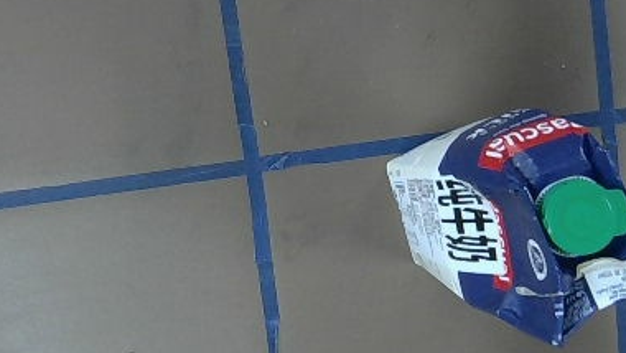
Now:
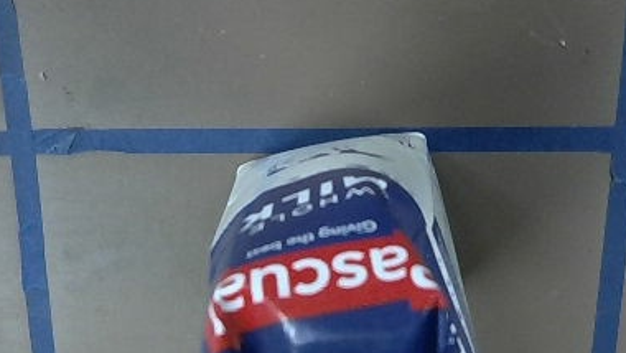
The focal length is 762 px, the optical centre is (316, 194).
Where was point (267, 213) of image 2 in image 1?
[482, 129]
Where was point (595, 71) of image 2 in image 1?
[583, 81]
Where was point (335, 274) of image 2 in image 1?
[539, 130]
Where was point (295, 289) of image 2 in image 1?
[526, 138]
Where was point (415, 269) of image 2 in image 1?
[571, 123]
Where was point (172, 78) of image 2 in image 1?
[343, 114]
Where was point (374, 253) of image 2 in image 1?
[552, 121]
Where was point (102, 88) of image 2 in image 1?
[302, 125]
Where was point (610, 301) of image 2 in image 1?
hidden
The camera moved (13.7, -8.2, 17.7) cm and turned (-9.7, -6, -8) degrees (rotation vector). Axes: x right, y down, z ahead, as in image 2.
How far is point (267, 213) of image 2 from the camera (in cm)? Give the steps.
Same point in image 1: (482, 129)
Lens distortion: small
With the camera's turn undone = (482, 129) rotated by (9.7, 6, 8) degrees = (591, 23)
Shift in x = 591 - 267 = 324 px
Pixels from centre = 591 - 316 = 275 px
Depth = (focal length × move right - pixels from centre × move ahead) / shift = (762 × 13.7 - 275 × 17.7) / 324 = (10439.4 - 4867.5) / 324 = 5571.9 / 324 = 17.2 cm
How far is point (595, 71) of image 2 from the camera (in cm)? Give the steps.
Same point in image 1: (583, 81)
Lens distortion: small
With the camera's turn undone = (583, 81) rotated by (9.7, 6, 8) degrees = (712, -16)
Shift in x = 712 - 595 = 117 px
Pixels from centre = 712 - 316 = 396 px
Depth = (focal length × move right - pixels from centre × move ahead) / shift = (762 × 13.7 - 396 × 17.7) / 117 = (10439.4 - 7009.2) / 117 = 3430.2 / 117 = 29.3 cm
